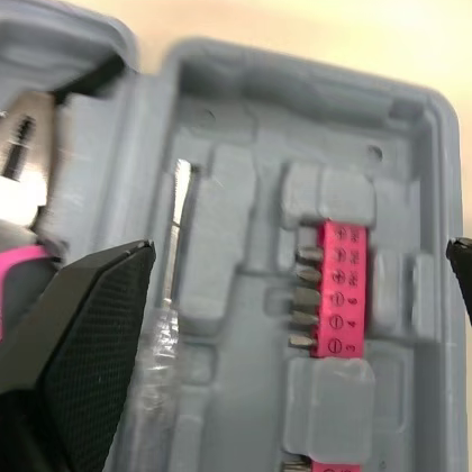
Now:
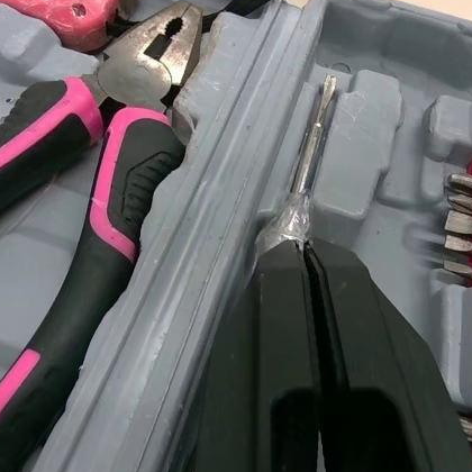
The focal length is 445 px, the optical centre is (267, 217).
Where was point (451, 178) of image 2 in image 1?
[299, 251]
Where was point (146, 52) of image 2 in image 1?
[3, 172]
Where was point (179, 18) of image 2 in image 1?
[30, 117]
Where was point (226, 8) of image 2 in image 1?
[76, 86]
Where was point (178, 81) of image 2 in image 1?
[42, 201]
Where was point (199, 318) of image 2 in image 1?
hidden
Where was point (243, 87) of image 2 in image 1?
[104, 200]
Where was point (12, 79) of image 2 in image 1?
out of view
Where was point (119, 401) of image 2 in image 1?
out of view
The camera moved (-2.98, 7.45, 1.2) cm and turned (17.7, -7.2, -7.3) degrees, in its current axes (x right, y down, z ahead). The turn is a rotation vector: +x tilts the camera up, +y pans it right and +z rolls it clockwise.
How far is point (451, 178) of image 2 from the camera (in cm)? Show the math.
In image 1: (299, 251)
Lens distortion: small
With the camera's turn undone = (299, 251) rotated by (-17.7, 7.2, 7.3) degrees = (347, 407)
Parallax in y = 407 - 178 = 229 px
Pixels from centre = 407 - 217 = 190 px
Depth = (focal length * move down - pixels from centre * move ahead) / parallax = (445 * 7.45 - 190 * 1.2) / 229 = (3315.25 - 228) / 229 = 3087.25 / 229 = 13.5 cm
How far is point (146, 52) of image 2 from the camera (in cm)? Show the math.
In image 1: (3, 172)
Lens distortion: small
With the camera's turn undone = (3, 172) rotated by (-17.7, 7.2, 7.3) degrees = (71, 281)
Parallax in y = 281 - 52 = 229 px
Pixels from centre = 281 - 217 = 64 px
Depth = (focal length * move down - pixels from centre * move ahead) / parallax = (445 * 7.45 - 64 * 1.2) / 229 = (3315.25 - 76.8) / 229 = 3238.45 / 229 = 14.1 cm
